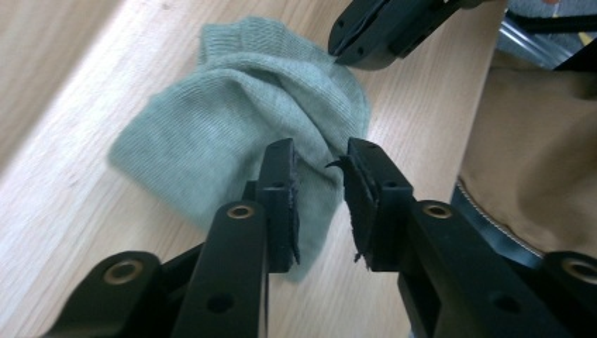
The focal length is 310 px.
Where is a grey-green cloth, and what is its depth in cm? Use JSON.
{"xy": [266, 92], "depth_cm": 9.3}
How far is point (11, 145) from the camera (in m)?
0.110
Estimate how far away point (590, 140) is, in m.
0.175
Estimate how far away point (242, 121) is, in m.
0.098
